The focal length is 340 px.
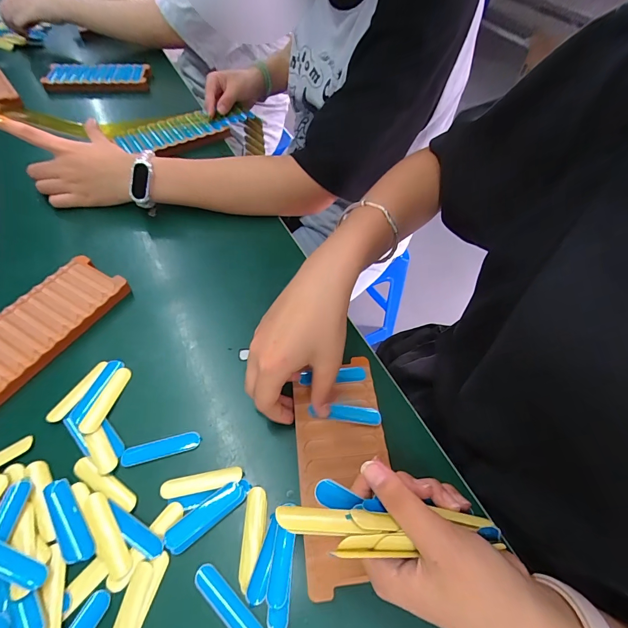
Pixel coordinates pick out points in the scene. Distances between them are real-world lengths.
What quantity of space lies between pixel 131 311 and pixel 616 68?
1.464 ft

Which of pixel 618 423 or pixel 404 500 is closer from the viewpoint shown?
pixel 404 500

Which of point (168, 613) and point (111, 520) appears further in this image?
point (111, 520)

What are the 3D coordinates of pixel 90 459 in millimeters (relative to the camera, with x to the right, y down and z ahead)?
(-184, 120, 281)

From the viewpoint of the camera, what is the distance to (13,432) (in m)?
0.288

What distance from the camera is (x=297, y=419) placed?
0.298 meters

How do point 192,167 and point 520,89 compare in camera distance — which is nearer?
point 520,89

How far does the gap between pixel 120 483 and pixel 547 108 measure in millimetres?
433

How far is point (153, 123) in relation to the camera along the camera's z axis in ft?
1.720

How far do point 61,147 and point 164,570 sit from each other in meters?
0.467

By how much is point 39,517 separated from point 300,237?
0.573m

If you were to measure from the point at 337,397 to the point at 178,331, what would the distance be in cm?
18.3

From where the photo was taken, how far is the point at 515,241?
0.984 ft

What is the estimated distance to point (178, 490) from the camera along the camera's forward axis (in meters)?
0.272

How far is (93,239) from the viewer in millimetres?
423

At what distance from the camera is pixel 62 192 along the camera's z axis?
42.7 centimetres

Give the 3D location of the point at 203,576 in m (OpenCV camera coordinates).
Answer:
(-0.079, 0.188, 0.244)

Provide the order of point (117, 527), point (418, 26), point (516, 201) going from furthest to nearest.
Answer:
point (418, 26), point (516, 201), point (117, 527)

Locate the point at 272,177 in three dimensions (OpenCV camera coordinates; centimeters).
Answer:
(-5.1, -16.8, 41.9)

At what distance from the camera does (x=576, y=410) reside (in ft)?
0.880

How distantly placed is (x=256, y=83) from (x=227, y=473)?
619mm

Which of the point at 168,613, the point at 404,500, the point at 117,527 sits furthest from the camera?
the point at 117,527

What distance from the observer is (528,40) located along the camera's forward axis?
187.7 centimetres
